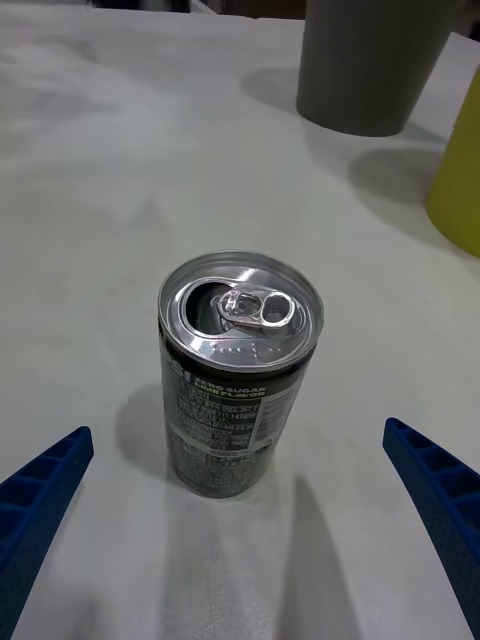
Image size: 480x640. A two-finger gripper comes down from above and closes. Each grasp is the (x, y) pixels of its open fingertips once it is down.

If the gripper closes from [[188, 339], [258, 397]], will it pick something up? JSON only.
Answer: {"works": false, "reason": "too_narrow"}

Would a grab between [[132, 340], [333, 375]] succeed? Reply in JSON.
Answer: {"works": true}

